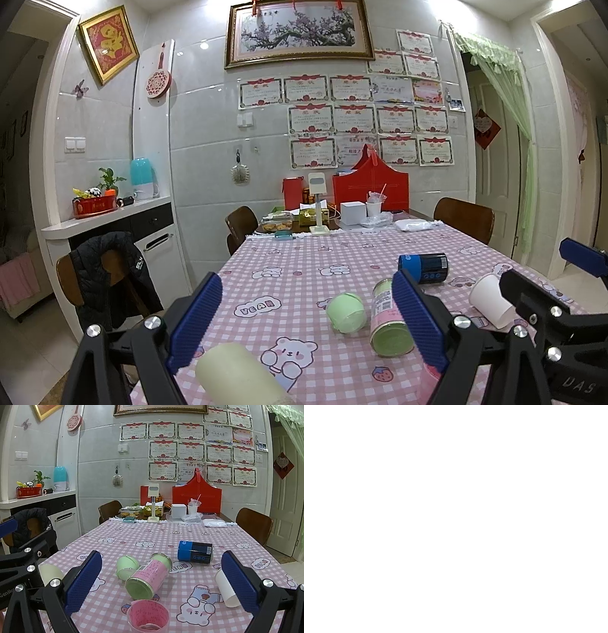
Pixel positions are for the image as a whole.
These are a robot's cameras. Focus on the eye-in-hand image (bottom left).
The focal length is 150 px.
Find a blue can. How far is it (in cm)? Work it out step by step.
Position in the image: (195, 552)
Edges: (194, 562), (196, 541)
Size in pixels = sqrt((196 - 194)**2 + (562 - 541)**2) = 21 px
Physical size ~ 6.6 cm
Distance from the camera = focal length * physical size / size in pixels = 150 * 6.6 / 21 = 47.1 cm
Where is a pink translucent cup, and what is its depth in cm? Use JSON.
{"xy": [149, 620], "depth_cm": 22.4}
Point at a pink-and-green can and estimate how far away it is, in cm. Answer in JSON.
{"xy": [148, 578], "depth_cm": 29.1}
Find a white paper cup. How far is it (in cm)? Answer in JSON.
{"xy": [226, 589], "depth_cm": 26.8}
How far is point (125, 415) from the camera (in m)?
1.312
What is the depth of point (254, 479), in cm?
129.8
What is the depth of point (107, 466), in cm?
143.5
